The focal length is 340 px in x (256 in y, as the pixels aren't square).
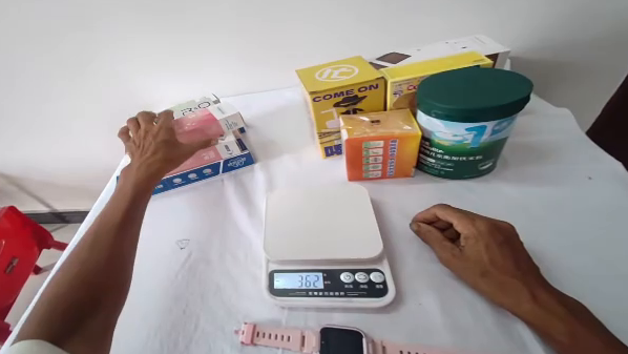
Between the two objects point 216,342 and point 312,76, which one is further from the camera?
point 312,76

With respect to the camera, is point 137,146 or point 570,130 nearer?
point 137,146

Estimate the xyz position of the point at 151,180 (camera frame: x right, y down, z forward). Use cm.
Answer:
(-18.5, 0.6, 35.8)

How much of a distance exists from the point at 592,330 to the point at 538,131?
0.342 meters

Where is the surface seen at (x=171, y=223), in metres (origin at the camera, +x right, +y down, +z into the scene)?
(-0.210, 0.093, 0.474)

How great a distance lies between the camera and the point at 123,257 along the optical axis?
31.2 cm

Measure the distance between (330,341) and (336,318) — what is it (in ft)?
0.121

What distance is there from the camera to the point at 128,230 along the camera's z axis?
0.322 m

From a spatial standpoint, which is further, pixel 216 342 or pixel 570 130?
pixel 570 130

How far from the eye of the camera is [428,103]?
40.5cm

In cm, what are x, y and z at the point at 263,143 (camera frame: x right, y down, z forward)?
(-9.1, -8.0, 59.4)

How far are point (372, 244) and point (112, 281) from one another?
27.0cm

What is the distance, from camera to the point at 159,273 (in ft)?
1.368

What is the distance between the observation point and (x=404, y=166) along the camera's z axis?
48.6 cm

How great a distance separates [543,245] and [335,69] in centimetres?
35.3

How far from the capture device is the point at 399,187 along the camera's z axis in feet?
1.632

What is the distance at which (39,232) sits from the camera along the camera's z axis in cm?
92.2

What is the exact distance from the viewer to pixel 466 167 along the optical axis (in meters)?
0.476

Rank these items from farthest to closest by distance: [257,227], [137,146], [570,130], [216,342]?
1. [570,130]
2. [257,227]
3. [137,146]
4. [216,342]

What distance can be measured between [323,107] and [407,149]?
0.126m

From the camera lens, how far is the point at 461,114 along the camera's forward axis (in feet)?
1.298

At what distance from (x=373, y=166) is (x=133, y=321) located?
392 millimetres

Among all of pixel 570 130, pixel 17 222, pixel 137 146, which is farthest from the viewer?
pixel 17 222
